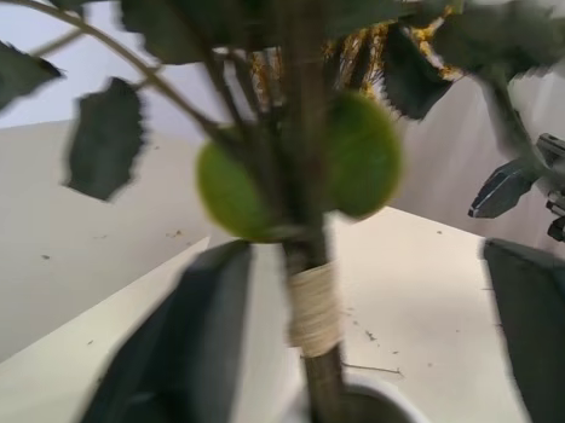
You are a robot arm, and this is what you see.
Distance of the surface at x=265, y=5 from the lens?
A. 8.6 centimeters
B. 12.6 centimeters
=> A.
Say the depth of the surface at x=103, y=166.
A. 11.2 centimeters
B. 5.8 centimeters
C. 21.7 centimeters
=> A.
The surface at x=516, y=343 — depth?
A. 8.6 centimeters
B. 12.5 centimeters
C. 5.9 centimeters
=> A.
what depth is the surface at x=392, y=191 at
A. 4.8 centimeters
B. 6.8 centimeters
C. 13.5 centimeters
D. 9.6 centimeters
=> D.
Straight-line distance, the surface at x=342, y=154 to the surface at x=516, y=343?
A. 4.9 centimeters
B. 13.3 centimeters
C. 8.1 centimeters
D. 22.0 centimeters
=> A.
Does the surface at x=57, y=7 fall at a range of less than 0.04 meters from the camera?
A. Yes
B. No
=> B.
